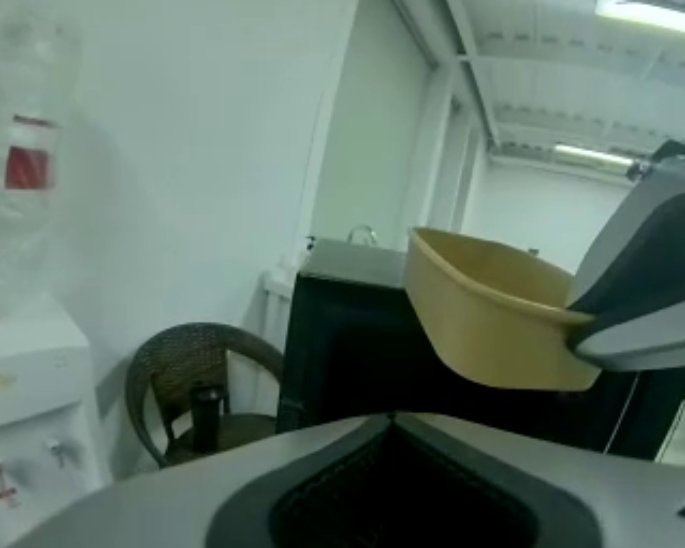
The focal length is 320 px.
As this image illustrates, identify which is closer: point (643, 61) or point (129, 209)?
point (129, 209)

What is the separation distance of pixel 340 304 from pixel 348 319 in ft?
0.045

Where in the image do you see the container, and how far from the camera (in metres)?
(497, 321), 0.130 metres

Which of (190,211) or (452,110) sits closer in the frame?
(190,211)

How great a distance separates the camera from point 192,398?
0.840 metres

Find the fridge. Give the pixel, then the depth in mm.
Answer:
[338, 342], 253 mm

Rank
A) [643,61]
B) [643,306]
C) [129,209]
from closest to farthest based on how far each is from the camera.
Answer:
[643,306], [129,209], [643,61]

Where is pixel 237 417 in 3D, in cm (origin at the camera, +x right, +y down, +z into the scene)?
(-36.4, 49.0, 105.2)

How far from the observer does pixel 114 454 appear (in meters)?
0.840

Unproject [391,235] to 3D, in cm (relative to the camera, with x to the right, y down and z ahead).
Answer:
(40.5, -32.0, 263.9)

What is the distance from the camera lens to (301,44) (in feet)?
3.352

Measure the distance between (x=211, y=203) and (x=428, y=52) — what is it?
7.664ft

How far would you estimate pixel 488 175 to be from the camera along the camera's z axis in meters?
4.128

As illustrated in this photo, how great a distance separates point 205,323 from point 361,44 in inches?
62.67

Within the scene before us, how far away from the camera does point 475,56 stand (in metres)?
2.291

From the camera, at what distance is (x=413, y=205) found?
2.688m

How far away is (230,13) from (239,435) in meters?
1.264

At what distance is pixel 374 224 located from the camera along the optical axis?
2285mm

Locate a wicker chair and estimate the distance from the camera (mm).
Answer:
(192, 377), 961 mm

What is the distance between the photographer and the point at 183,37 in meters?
0.688
